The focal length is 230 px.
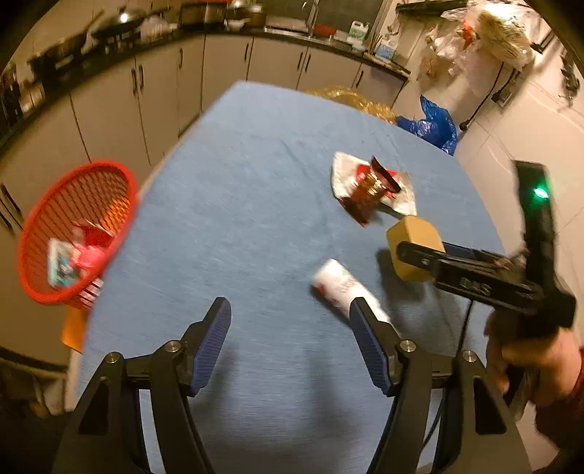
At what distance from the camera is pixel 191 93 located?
1229 millimetres

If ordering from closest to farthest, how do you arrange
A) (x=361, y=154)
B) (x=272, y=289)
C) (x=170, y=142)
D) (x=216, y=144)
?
(x=272, y=289) < (x=216, y=144) < (x=361, y=154) < (x=170, y=142)

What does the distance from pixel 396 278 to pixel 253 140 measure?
0.902 feet

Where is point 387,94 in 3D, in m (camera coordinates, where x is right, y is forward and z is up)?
(0.705, 1.253, 1.070)

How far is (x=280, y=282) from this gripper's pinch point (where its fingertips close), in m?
0.072

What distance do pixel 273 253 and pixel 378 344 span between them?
15.1 centimetres

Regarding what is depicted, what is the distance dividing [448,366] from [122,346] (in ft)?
0.705

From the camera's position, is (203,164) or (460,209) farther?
(460,209)

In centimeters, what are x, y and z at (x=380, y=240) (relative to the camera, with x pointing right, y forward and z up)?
(11.2, 26.2, 0.2)

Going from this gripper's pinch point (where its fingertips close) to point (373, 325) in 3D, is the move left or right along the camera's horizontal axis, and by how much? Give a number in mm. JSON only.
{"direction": "right", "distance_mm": 36}

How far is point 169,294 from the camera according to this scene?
6.65 inches

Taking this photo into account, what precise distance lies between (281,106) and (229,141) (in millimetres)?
183

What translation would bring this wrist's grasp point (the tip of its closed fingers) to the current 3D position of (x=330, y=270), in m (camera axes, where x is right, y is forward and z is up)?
(0.034, 0.058, 0.011)

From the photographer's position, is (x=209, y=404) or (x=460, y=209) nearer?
(x=209, y=404)

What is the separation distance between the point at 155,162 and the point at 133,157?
0.264 m

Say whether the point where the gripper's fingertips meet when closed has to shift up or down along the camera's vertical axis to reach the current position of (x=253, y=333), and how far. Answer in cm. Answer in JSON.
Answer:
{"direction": "down", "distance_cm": 4.0}

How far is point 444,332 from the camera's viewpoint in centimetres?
21.1

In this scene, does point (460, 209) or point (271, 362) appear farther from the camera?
point (460, 209)

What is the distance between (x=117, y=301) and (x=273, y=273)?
0.150 m

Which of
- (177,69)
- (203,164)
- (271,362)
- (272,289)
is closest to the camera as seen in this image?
(271,362)

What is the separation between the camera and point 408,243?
0.182 metres

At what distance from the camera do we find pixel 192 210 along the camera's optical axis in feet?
0.721

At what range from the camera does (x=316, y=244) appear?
0.235 meters

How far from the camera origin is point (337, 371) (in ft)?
0.550

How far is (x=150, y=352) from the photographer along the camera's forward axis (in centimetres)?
13.8

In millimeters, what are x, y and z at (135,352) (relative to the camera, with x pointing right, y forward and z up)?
(-125, 133, -89)

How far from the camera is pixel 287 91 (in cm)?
46.0
